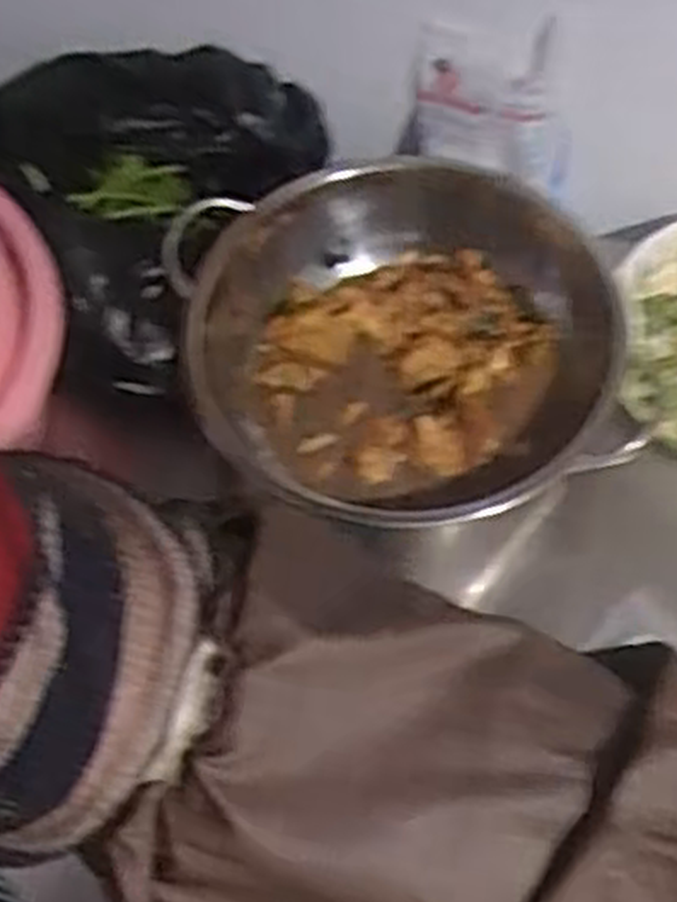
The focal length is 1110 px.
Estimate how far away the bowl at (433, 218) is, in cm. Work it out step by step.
Edge pixels: (182, 342), (626, 342)
True size: about 27.7 cm
Size in pixels = 626 - 182 = 444 px
Depth = focal length * true size / size in pixels = 1110 * 27.7 / 444 = 69.2 cm
